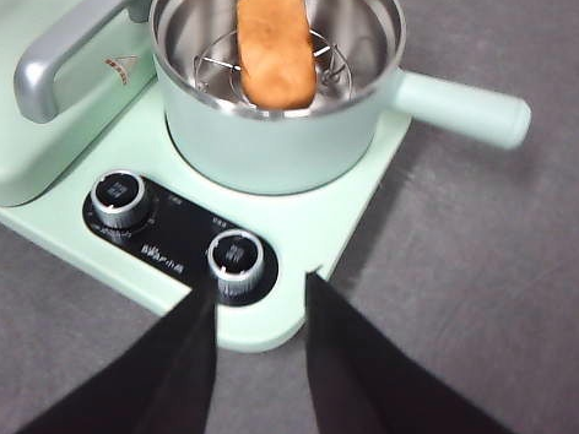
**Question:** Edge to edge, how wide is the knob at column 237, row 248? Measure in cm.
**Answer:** 3.1 cm

